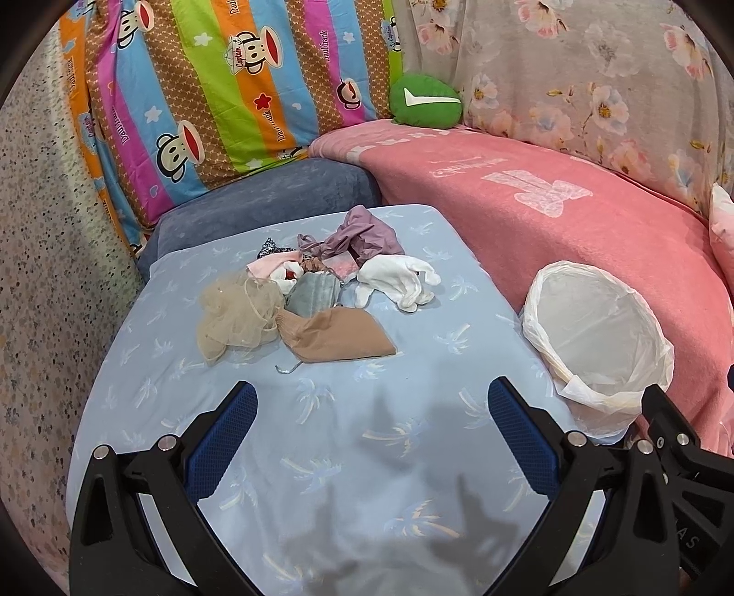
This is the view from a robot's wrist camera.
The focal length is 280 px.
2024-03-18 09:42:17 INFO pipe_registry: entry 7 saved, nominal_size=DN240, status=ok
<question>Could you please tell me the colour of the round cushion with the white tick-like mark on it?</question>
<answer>Bright green</answer>
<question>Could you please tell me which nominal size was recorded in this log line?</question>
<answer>The recorded nominal size is DN240.</answer>
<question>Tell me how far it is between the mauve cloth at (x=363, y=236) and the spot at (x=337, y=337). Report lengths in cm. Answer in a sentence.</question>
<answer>Between the mauve cloth at (x=363, y=236) and the spot at (x=337, y=337), the distance is 14.7 cm.</answer>
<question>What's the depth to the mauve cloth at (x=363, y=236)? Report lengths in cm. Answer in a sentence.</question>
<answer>The depth of the mauve cloth at (x=363, y=236) is 37.3 cm.</answer>
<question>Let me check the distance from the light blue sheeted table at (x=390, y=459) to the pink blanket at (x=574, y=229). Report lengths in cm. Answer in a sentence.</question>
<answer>The estimated distance from the pink blanket at (x=574, y=229) to the light blue sheeted table at (x=390, y=459) is 46.5 cm.</answer>
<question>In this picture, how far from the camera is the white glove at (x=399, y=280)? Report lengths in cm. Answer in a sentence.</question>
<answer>In this image, the depth of the white glove at (x=399, y=280) is roughly 35.8 cm.</answer>
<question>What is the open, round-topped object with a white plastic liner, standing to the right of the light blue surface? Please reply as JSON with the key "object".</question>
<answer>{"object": "bin"}</answer>
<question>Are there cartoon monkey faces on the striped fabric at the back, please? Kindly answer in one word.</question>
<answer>Yes</answer>
